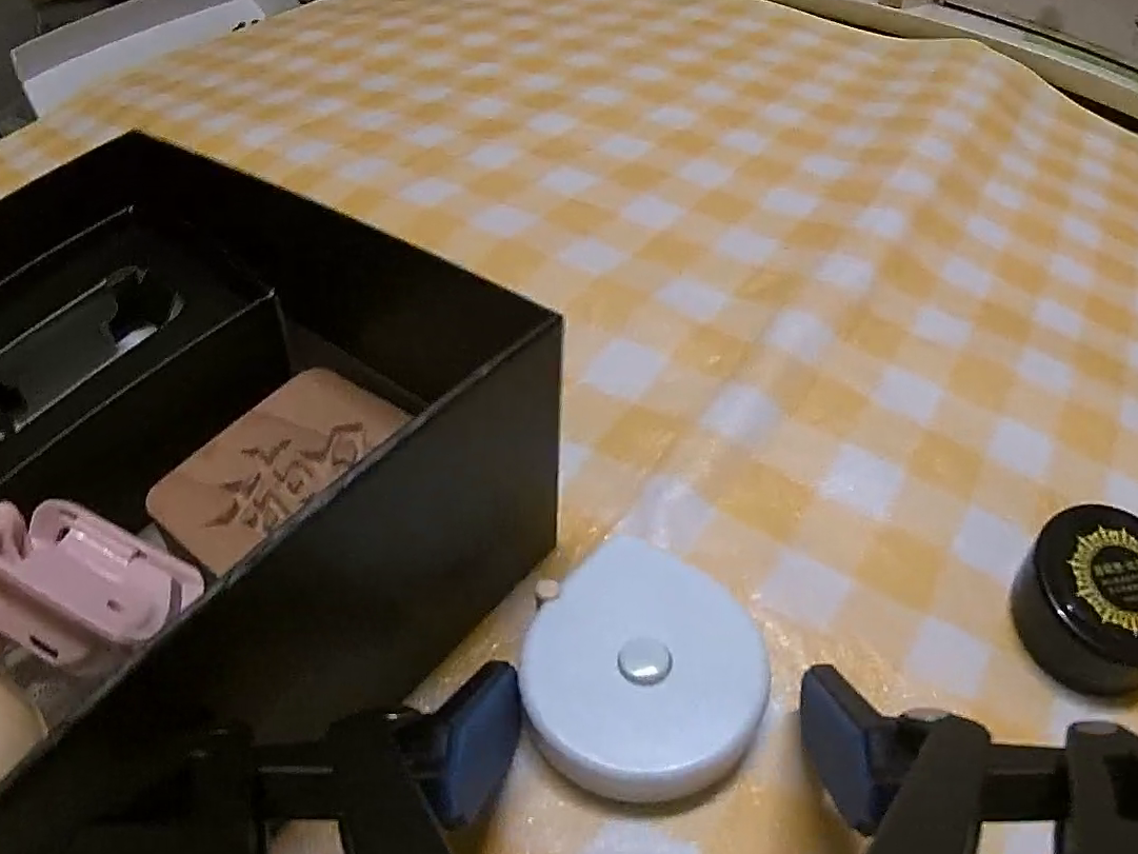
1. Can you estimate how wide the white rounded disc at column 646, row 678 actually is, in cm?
5.1 centimetres
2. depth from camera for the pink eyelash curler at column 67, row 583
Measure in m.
0.119 metres
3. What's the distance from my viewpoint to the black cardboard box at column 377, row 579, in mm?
128 millimetres
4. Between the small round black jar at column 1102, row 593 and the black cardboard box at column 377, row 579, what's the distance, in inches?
6.3 inches
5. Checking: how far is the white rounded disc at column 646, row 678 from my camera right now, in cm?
15.2 centimetres
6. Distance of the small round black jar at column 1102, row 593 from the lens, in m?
0.166 metres
